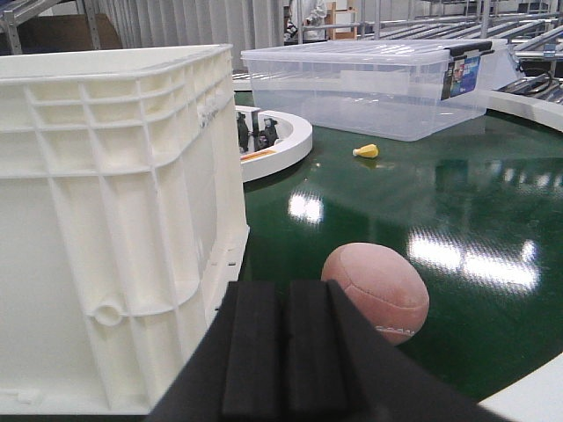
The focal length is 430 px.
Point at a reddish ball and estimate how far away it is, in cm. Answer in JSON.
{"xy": [380, 288], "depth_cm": 30.6}
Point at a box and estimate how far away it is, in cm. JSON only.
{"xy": [115, 221], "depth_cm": 23.5}
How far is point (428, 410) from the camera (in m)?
0.067
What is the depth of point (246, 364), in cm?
8.1
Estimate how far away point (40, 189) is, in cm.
23.0
